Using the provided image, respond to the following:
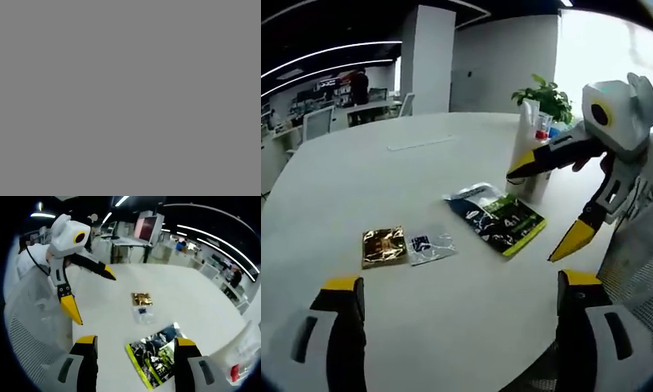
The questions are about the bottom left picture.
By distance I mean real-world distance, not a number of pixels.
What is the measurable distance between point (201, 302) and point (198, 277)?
43.4 cm

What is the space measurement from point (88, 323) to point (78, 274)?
305mm

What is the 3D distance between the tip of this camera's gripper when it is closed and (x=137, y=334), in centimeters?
7.7

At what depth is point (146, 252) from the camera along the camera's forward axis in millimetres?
718

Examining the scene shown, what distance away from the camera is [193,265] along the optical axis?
2021 mm

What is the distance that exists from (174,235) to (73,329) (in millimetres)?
5053

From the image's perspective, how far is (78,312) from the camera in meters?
0.110

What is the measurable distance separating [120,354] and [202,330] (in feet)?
0.906

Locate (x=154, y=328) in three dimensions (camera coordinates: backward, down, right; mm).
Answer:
(-215, 83, 50)

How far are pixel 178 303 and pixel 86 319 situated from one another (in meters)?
0.318

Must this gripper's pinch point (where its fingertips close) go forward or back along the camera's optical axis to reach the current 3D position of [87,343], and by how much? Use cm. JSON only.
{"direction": "back", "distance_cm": 5.2}

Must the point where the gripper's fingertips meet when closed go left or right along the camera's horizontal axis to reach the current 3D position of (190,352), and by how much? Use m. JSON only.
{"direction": "right", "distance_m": 0.049}

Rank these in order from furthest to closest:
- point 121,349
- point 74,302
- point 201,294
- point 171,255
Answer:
point 171,255 → point 201,294 → point 121,349 → point 74,302

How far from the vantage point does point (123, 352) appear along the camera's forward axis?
158mm

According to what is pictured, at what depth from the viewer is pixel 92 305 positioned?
239mm

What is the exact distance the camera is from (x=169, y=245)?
2.459 m

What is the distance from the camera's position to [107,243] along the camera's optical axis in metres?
1.315

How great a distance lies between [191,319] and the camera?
0.833ft

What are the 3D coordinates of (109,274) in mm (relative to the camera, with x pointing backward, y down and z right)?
(-211, -58, -68)

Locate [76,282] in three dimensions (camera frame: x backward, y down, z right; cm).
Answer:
(-31.1, -6.4, -26.3)

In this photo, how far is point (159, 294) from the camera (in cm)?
32.8

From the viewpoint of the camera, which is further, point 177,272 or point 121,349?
point 177,272

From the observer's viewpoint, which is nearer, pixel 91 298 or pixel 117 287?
pixel 91 298

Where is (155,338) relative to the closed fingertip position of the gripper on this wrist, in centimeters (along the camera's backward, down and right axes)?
(-6.0, 4.6, 3.6)

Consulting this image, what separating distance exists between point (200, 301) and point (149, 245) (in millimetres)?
488

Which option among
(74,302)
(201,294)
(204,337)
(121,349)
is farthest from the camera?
(201,294)
